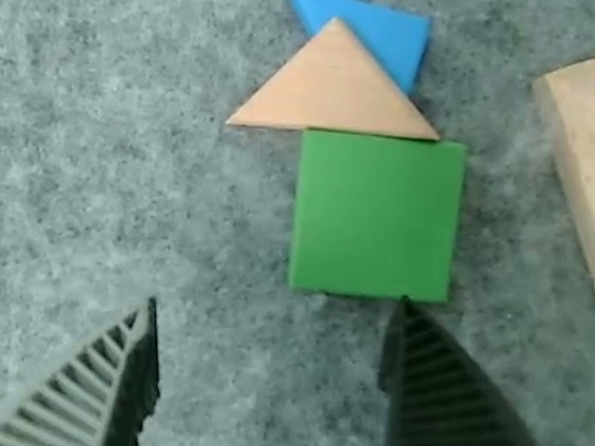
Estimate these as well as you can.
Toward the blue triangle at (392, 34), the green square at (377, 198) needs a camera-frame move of 0.005 m right, 0.034 m up and 0.008 m forward.
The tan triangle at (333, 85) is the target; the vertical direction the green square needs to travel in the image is up.
